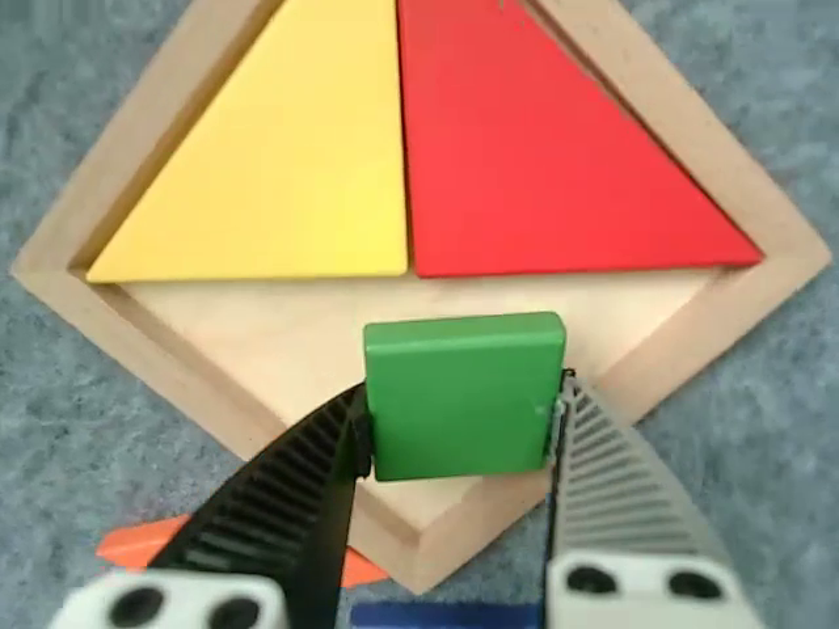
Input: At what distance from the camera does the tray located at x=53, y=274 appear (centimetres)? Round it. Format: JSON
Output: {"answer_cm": 13}
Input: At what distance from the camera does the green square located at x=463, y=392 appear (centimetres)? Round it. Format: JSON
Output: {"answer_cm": 11}
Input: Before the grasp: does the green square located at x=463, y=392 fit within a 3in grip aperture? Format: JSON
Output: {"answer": true}
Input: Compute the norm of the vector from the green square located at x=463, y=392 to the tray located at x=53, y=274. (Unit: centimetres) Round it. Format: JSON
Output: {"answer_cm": 9}
